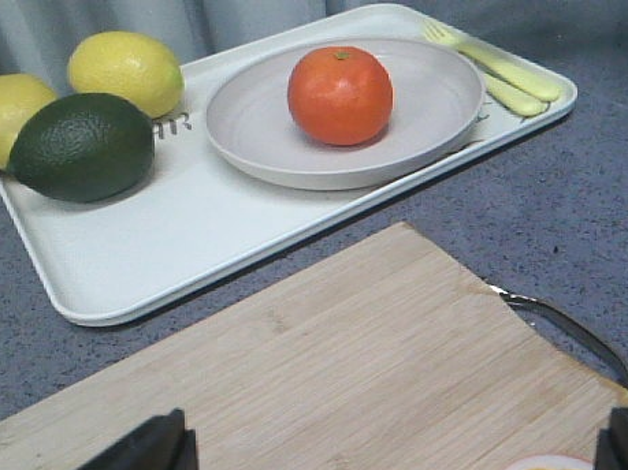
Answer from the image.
Would you mind estimating how wide the orange near (339,92) is?
1: 1 cm 2: 7 cm 3: 2 cm 4: 4 cm
-> 2: 7 cm
Give me the depth of the orange near (339,92).
1: 43 cm 2: 30 cm 3: 90 cm 4: 62 cm
-> 1: 43 cm
Which sits closer to the camera, the wooden cutting board or the plate near (253,133), in this frame?
1: the wooden cutting board 2: the plate
-> 1: the wooden cutting board
